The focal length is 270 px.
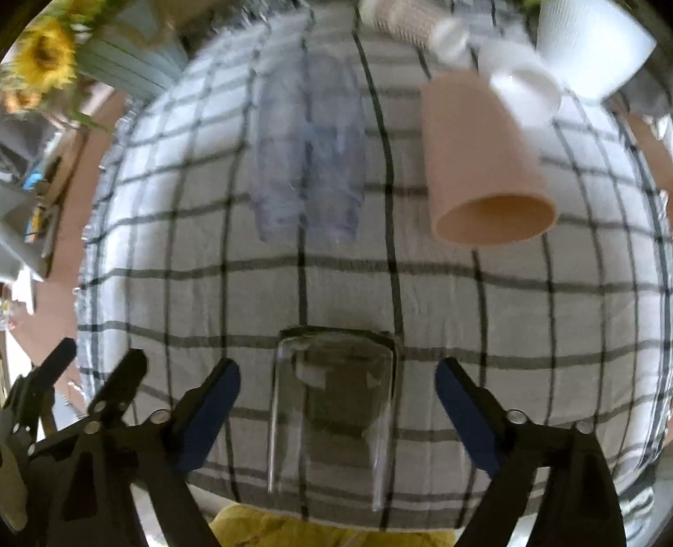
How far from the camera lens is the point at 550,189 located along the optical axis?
15.6 centimetres

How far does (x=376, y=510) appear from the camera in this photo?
0.450 feet

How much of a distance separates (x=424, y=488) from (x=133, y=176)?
0.396 meters

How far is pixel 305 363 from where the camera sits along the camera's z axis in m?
0.164

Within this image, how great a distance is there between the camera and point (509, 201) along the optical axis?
0.453 feet

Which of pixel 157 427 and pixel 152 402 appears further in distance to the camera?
pixel 152 402

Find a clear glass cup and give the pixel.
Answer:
[332,406]

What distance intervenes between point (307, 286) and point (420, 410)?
10.7cm

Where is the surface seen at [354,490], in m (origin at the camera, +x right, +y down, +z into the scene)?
(0.013, 0.149, 0.143)

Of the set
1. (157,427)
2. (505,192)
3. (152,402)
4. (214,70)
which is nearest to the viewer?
(157,427)

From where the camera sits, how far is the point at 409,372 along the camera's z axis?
0.154 metres

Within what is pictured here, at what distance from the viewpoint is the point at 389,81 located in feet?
0.636

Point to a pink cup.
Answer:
[482, 160]

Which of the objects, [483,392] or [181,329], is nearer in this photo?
[483,392]

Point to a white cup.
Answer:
[521,86]

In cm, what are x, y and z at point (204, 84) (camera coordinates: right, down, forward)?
(-15.2, -22.3, 23.1)

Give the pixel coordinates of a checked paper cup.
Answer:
(402, 11)

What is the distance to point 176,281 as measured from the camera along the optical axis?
192 mm

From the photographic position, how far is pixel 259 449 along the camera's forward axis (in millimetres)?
160

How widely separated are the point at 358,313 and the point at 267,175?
0.096m

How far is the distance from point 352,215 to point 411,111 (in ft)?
0.396

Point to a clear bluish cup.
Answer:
(311,151)

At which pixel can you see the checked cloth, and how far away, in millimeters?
(485, 301), 153 millimeters
